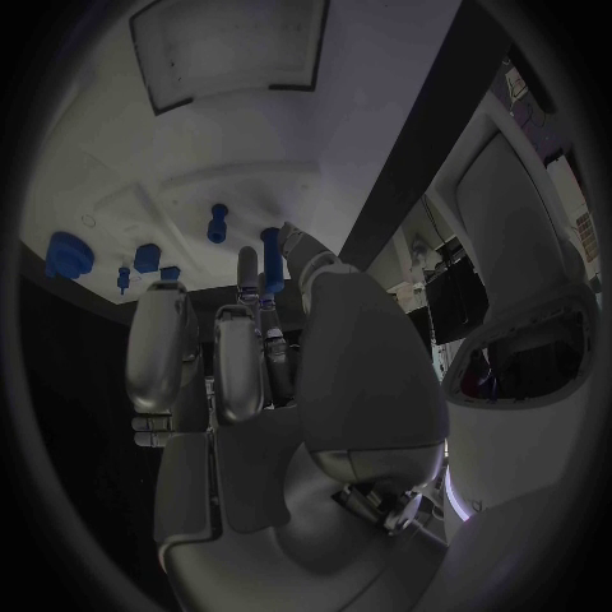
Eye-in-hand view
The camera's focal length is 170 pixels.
Looking through the camera, point (184, 246) is about 5.2 in away.
The scene depth at point (282, 115) is 2.7 in.
Point (213, 235) appears at a camera distance of 4.0 in.
Point (390, 163) sits 4.0 in from the camera.
Point (216, 255) sits 6.3 in from the camera.
In camera coordinates, point (162, 228) has a depth of 4.2 in.
